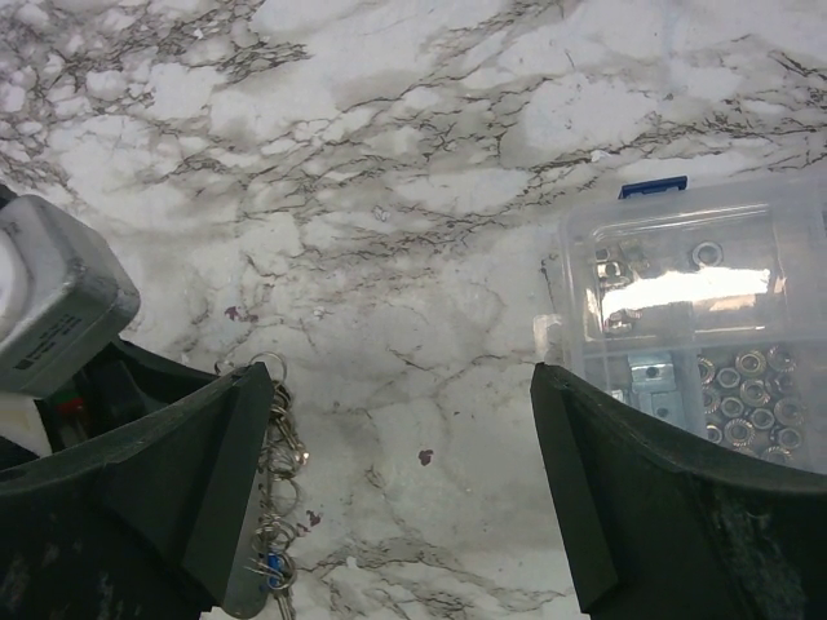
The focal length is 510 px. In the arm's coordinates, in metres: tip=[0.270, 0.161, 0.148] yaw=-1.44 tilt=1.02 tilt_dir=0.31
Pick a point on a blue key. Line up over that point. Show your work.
Blue key: pixel (269, 568)
Going straight down, the gripper lands at: (478, 378)
Error right in the picture ≈ -0.130 m
Error up in the picture ≈ -0.111 m
Picture right, in the arm's axes = (cos(yaw), sin(yaw)) = (cos(-1.44), sin(-1.44)) = (0.130, -0.991)
Picture up, in the arm's axes = (-sin(yaw), cos(yaw)) = (0.991, 0.130)
Move = error right × picture right + error up × picture up = -0.130 × (0.130, -0.991) + (-0.111) × (0.991, 0.130) = (-0.127, 0.114) m
New position = tip + move = (0.270, 0.161) + (-0.127, 0.114) = (0.143, 0.275) m
Distance to move = √((-0.127)² + 0.114²) = 0.171 m
Lined up already (within 0.02 m)? 0.171 ≥ 0.02, so no
